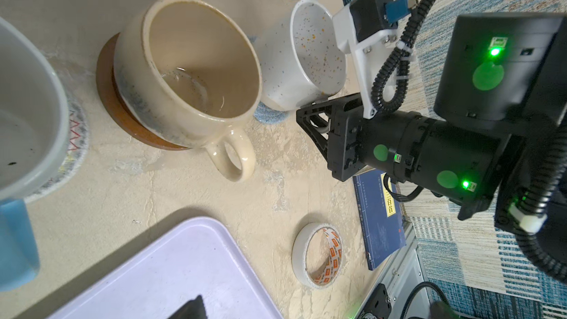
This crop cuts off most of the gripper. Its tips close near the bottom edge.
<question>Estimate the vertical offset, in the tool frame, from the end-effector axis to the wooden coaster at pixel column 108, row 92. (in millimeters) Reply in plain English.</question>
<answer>For the arm to point straight at the wooden coaster at pixel column 108, row 92, its up/down shift in gripper coordinates is 65 mm up.</answer>
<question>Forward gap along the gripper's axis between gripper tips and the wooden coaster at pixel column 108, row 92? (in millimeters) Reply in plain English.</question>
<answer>Still 144 mm.</answer>
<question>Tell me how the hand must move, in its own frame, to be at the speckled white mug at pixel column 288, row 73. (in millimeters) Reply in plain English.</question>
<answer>The gripper should go 24 mm to the left, 76 mm up and 190 mm forward.</answer>
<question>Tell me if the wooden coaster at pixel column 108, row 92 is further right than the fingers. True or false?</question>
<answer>False</answer>
